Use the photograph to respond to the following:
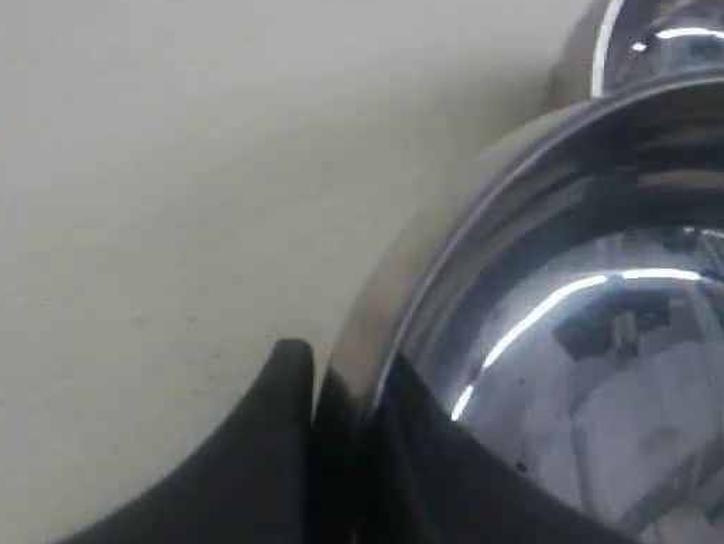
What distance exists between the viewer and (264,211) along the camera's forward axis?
0.801 feet

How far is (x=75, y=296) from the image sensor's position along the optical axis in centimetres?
22.4

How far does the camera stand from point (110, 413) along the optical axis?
223 mm

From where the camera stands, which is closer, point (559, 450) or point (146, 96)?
point (559, 450)

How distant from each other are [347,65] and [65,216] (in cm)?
11.5

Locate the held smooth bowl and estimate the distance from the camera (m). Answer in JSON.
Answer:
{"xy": [599, 345], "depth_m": 0.164}

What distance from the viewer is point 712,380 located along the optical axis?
169 mm

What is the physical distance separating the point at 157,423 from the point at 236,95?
0.116m

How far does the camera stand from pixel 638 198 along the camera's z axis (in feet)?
0.541

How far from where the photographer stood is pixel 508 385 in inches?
6.21

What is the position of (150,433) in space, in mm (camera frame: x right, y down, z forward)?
(-68, 52, 225)

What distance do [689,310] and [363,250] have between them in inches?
4.50

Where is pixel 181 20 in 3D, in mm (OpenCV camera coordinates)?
(-64, -89, 243)

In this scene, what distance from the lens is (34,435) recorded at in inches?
8.51

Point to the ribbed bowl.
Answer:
[690, 13]

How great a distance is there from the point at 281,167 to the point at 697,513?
163mm

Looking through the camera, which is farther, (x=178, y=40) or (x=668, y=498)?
(x=178, y=40)

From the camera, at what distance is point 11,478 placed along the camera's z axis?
0.700ft

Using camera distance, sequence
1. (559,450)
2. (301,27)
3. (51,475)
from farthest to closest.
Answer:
(301,27) → (51,475) → (559,450)
